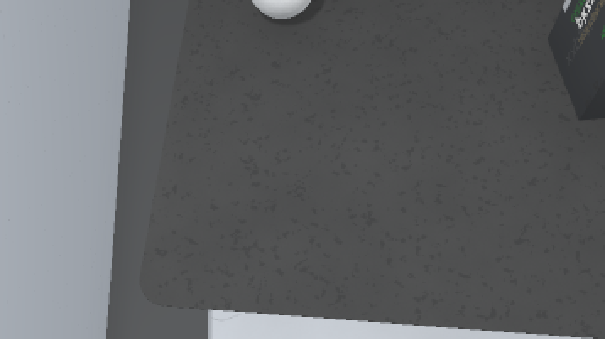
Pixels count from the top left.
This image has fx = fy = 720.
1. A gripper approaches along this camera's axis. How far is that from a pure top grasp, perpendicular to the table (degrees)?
About 31°.
